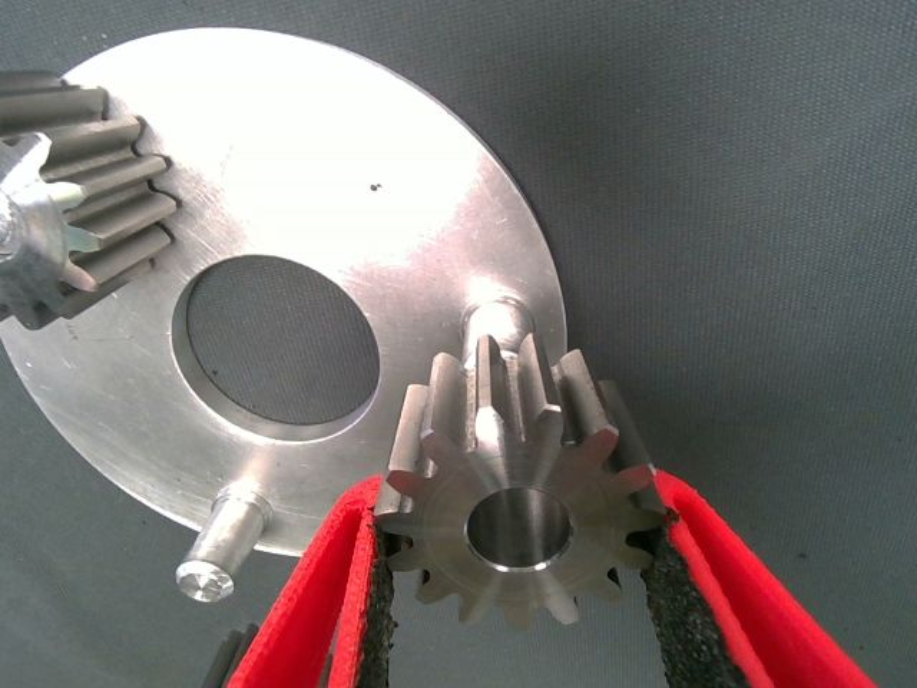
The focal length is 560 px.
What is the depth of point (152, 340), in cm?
12.9
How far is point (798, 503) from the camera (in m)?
0.15
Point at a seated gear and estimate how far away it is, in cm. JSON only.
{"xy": [73, 187], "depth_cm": 8.5}
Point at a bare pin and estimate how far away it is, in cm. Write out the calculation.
Pixel: (228, 545)
Edge pixels: (202, 528), (249, 554)
Size in the image = sqrt((249 - 202)**2 + (554 - 528)**2) = 54 px
True size ~ 1.3 cm
Depth = focal length * true size / size in the image = 560 * 1.3 / 54 = 13.5 cm
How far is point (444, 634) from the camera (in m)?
0.19
